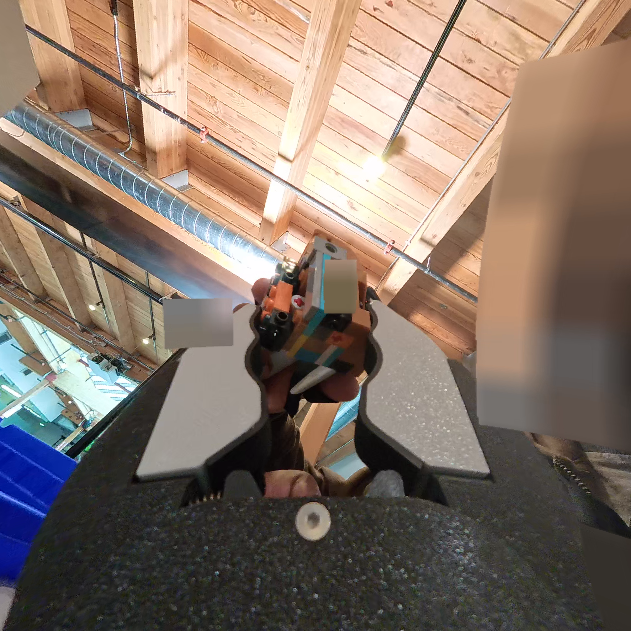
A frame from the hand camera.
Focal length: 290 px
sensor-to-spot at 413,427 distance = 7 centimetres.
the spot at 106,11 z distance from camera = 247 centimetres.
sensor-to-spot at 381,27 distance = 185 centimetres.
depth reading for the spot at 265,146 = 258 centimetres.
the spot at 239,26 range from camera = 215 centimetres.
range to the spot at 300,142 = 213 centimetres.
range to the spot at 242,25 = 214 centimetres.
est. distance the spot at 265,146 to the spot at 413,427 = 296 centimetres.
